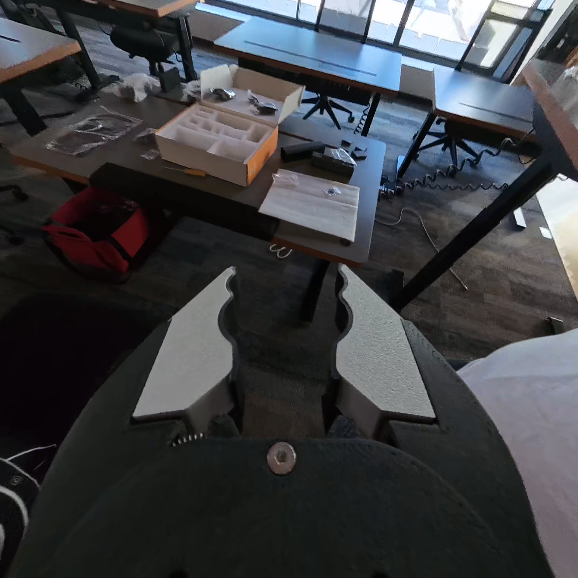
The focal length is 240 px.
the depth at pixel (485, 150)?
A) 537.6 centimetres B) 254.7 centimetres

B

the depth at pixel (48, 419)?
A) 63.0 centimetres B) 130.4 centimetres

A

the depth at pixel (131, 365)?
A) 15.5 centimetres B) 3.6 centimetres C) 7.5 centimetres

C

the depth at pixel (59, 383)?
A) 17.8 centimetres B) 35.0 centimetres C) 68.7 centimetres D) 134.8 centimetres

C

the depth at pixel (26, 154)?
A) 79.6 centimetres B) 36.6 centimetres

A

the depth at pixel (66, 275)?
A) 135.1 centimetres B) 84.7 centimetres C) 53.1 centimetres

A

